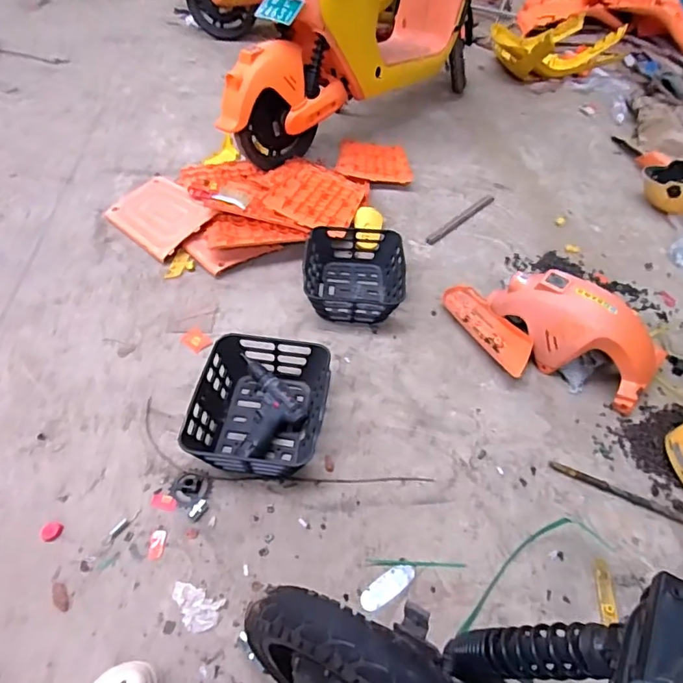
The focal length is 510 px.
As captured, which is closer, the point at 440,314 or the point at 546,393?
the point at 546,393

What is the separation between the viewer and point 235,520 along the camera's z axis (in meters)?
1.037

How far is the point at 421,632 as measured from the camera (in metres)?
0.683

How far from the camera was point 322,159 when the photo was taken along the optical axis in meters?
2.173

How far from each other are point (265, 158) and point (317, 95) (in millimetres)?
306

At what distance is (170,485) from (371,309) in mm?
753

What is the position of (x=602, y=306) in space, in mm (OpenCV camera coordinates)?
(638, -85, 1236)

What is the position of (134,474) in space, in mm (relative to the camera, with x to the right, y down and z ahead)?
(-451, 289, 1101)

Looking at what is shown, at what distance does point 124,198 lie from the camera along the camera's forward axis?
5.945 ft

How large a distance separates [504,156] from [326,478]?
5.999 feet

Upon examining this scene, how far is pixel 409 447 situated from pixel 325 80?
4.990 feet

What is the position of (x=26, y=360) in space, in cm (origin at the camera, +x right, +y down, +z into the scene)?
(-81.6, 5.0, 131.3)

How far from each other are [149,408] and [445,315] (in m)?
0.870

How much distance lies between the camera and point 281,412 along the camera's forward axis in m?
1.163

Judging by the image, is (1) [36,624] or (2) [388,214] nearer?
(1) [36,624]

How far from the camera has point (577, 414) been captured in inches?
51.79

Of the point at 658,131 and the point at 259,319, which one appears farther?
the point at 658,131

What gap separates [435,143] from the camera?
2439mm

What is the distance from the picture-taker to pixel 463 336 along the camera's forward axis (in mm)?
1475

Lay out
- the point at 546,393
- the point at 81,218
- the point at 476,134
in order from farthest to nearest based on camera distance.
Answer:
the point at 476,134
the point at 81,218
the point at 546,393

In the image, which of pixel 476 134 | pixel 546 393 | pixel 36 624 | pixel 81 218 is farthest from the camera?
pixel 476 134

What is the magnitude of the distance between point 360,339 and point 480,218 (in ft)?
2.688

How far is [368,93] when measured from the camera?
2.147m
